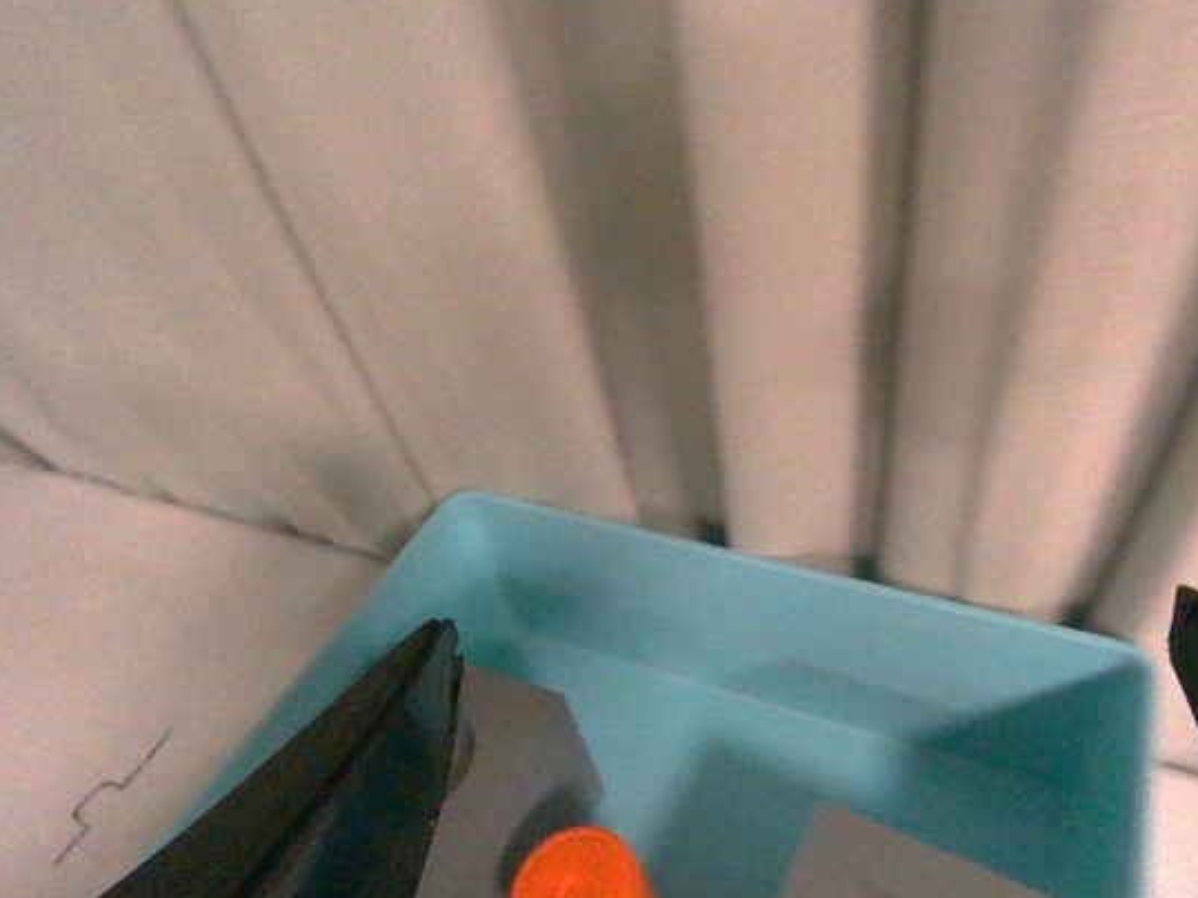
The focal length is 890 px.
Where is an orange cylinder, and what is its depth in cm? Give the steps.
Position in the image: (581, 892)
Endpoints: (512, 887), (650, 887)
Span in the image = 650 − 512 = 138 px
Real span ≈ 4.7 cm
Depth = focal length × real span / span in the image = 890 × 4.7 / 138 = 30.3 cm
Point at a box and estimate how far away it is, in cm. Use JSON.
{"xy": [885, 654], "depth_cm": 35.8}
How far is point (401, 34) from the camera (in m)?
0.25
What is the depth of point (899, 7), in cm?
21.6
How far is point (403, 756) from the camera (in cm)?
8.5
